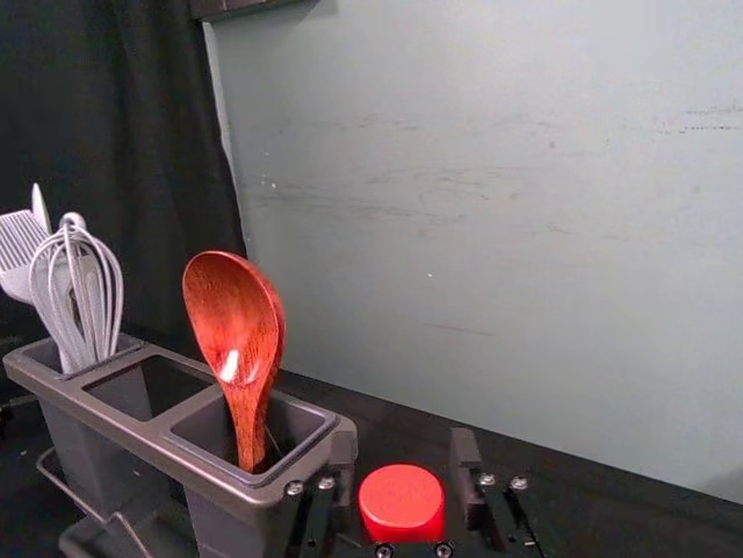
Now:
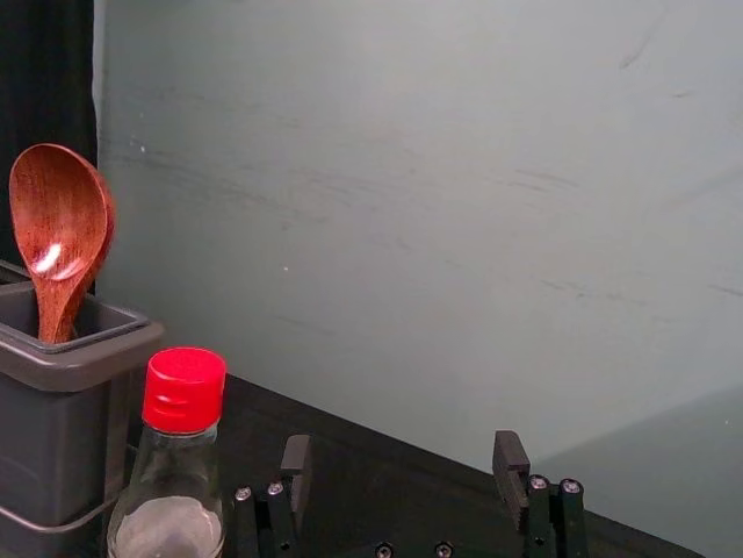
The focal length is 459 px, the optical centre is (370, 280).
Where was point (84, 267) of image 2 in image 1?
[265, 370]
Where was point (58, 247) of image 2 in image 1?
[237, 348]
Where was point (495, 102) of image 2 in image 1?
[647, 38]
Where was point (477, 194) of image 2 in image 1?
[641, 153]
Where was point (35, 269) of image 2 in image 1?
[221, 375]
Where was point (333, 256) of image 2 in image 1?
[479, 254]
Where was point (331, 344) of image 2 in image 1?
[492, 346]
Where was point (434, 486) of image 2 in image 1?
[670, 526]
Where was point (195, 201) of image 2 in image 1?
[330, 225]
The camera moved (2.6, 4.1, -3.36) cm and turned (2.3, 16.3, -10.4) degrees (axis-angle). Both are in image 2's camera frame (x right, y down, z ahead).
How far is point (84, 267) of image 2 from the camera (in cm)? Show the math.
Same point in image 1: (265, 370)
Lens distortion: small
Without the rotation = (265, 370) rotated by (-2.3, -16.3, 10.4) degrees = (93, 365)
Parallax in y = 365 - 267 = 98 px
Pixels from centre = 365 - 280 = 85 px
Depth = (focal length * move down - pixels from centre * move ahead) / parallax = (459 * 4.1 - 85 * (-3.36)) / 98 = (1881.9 - (-285.6)) / 98 = 2167.5 / 98 = 22.1 cm
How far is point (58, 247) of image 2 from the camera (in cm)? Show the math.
Same point in image 1: (237, 348)
Lens distortion: small
Without the rotation = (237, 348) rotated by (-2.3, -16.3, 10.4) degrees = (63, 336)
Parallax in y = 336 - 247 = 89 px
Pixels from centre = 336 - 280 = 56 px
Depth = (focal length * move down - pixels from centre * move ahead) / parallax = (459 * 4.1 - 56 * (-3.36)) / 89 = (1881.9 - (-188.16)) / 89 = 2070.06 / 89 = 23.3 cm
